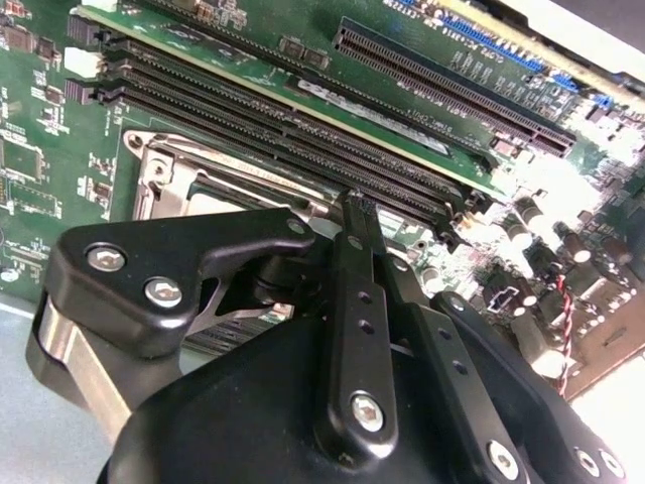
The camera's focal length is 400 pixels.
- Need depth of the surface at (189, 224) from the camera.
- Its depth is about 3.8 in.
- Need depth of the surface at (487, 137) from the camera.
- Its depth is about 5.8 in.
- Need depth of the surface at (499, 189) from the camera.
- Its depth is about 5.2 in.
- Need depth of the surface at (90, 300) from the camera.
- Its depth is about 2.7 in.
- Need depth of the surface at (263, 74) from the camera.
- Its depth is about 4.7 in.
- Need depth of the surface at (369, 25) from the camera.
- Its depth is about 5.1 in.
